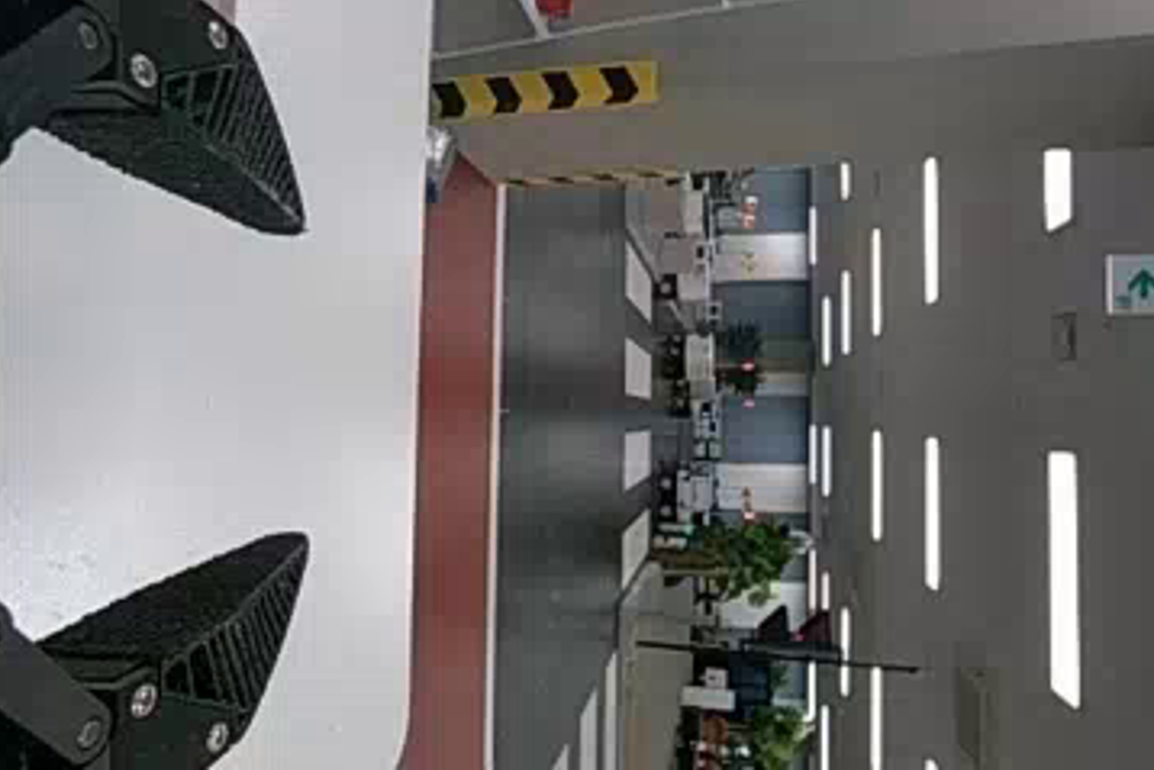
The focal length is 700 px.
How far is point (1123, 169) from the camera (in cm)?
302.7
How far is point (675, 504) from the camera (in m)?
9.60
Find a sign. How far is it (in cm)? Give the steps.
Pixel: (1142, 275)
Endpoints: (1144, 256), (1144, 314)
Span in the image = 314 - 256 = 58 px
True span ~ 21.8 cm
Distance from the camera = focal length * true span / span in the image = 700 * 21.8 / 58 = 263.1 cm
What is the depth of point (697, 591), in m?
9.10
